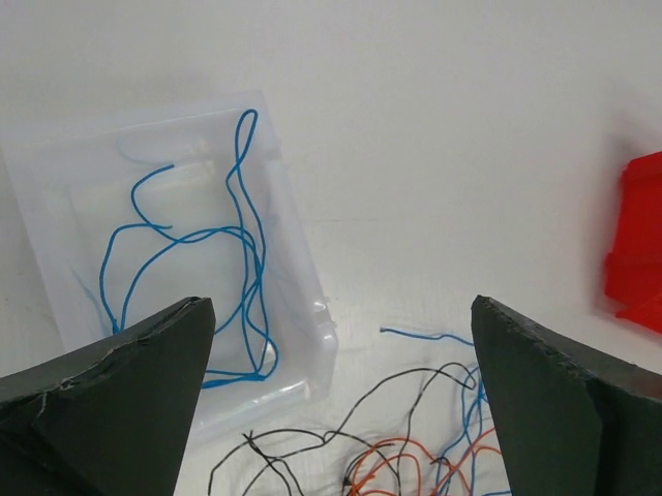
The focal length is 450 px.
Seen from the camera, of point column 518, row 267 and point column 289, row 191 the further one is point column 518, row 267.
